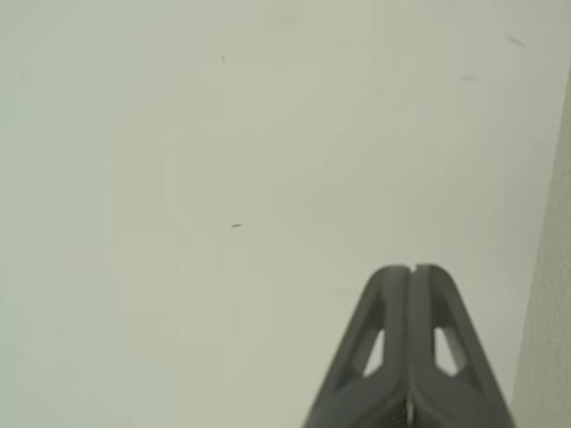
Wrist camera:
Give the depth of the spot at pixel (351, 78) relative to the camera. 56.9 centimetres.
Determine the distance from the spot at pixel (37, 0) to the spot at pixel (174, 238). 22.9 centimetres.
Find the depth of the spot at pixel (37, 0). 57.0 centimetres.
So how far is the spot at pixel (508, 169) from the spot at pixel (351, 78)? 16.1 centimetres.
Which is nearest the camera out of the spot at pixel (446, 31) and the spot at pixel (174, 238)? The spot at pixel (446, 31).
